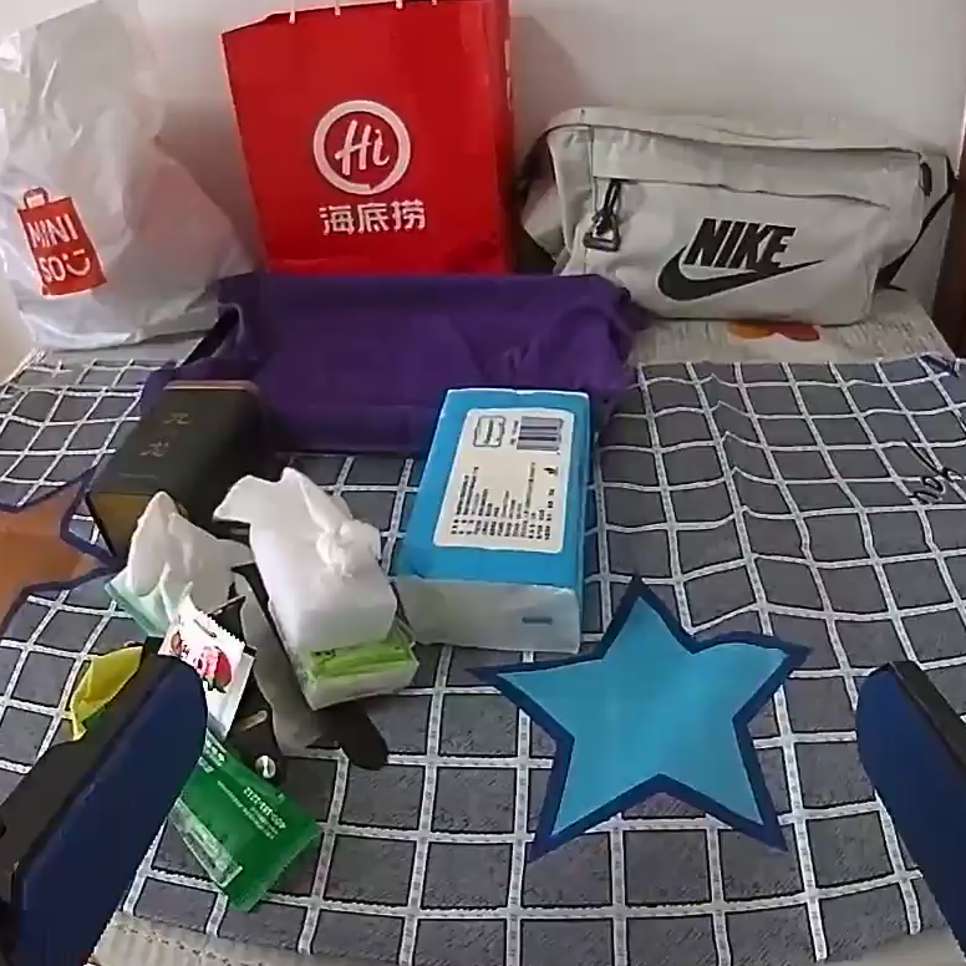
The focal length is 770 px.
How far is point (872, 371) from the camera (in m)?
0.594
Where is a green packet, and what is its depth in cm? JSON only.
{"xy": [243, 828], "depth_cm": 29.2}
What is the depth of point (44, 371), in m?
0.631
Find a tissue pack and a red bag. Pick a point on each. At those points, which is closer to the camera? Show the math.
Tissue pack: pixel (492, 548), depth ≈ 37.4 cm
Red bag: pixel (375, 115), depth ≈ 58.8 cm
Depths: 37.4 < 58.8
Closer: tissue pack
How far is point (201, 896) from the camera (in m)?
0.275
